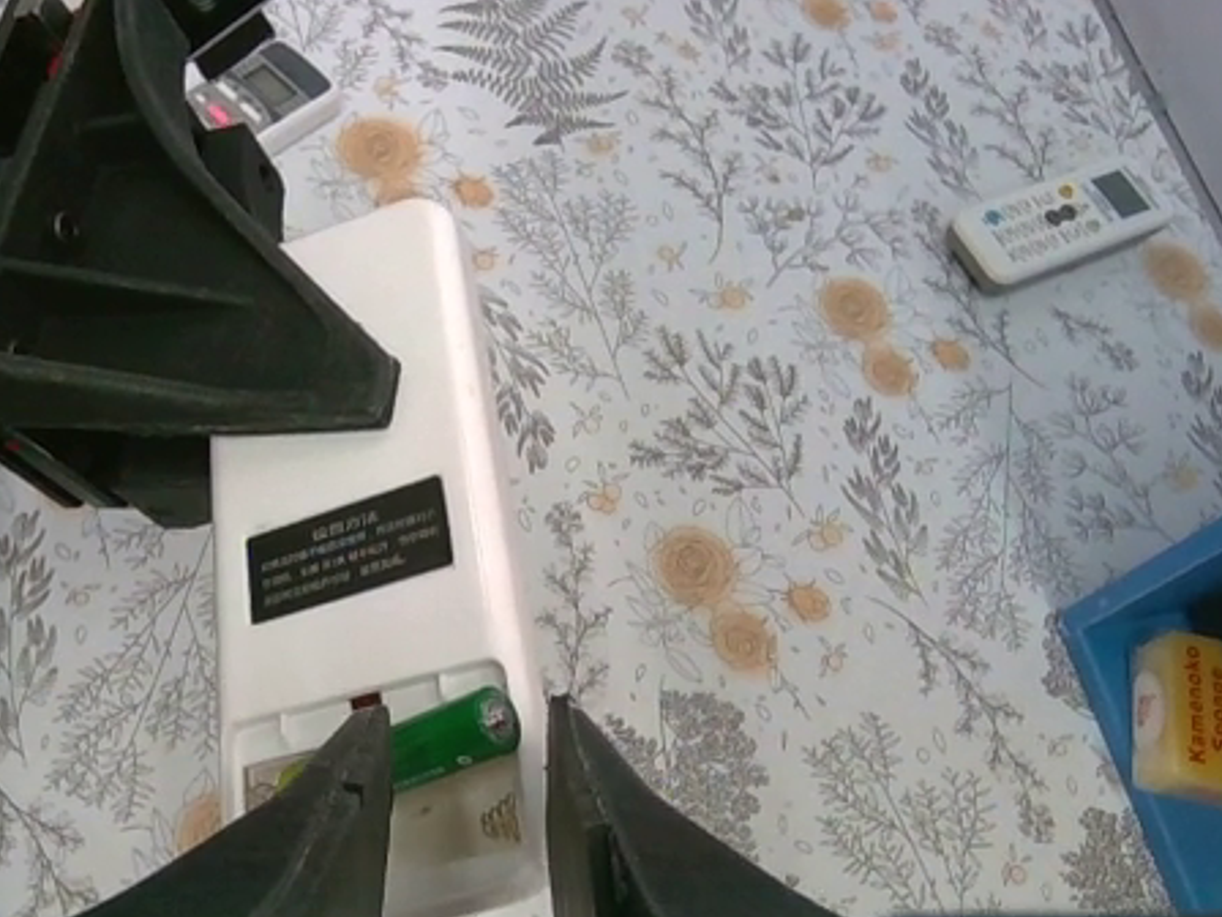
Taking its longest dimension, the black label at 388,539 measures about 4 cm.
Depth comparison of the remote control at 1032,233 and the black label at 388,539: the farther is the remote control.
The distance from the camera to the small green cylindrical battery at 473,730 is 16 cm.
